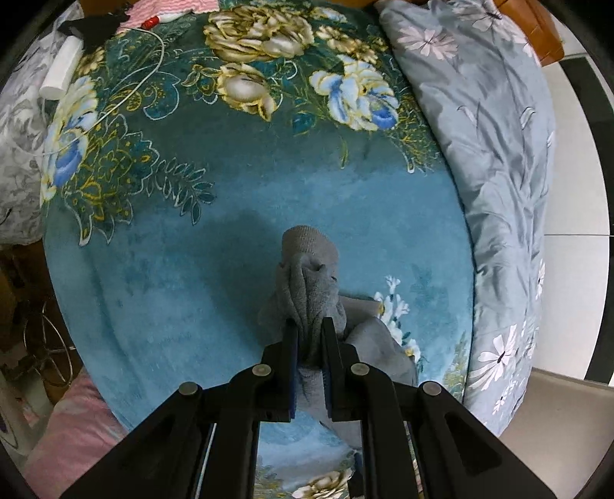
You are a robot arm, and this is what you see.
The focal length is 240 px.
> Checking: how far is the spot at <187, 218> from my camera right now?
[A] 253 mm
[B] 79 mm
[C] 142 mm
A
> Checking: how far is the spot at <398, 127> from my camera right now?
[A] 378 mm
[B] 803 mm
A
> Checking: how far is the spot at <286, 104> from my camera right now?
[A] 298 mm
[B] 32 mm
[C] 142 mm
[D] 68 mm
A
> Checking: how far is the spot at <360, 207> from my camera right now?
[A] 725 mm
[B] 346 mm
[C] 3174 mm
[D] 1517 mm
B
